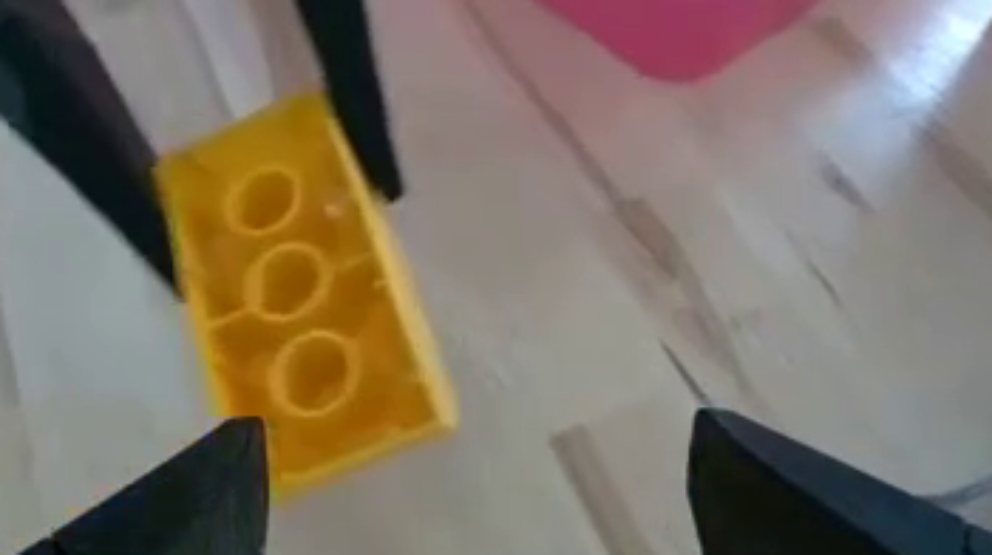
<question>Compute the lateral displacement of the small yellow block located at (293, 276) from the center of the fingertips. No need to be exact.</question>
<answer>3 centimetres to the left to line up with the small yellow block located at (293, 276).</answer>
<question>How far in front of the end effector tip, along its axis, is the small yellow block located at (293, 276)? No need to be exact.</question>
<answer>I'd say 4 centimetres.</answer>
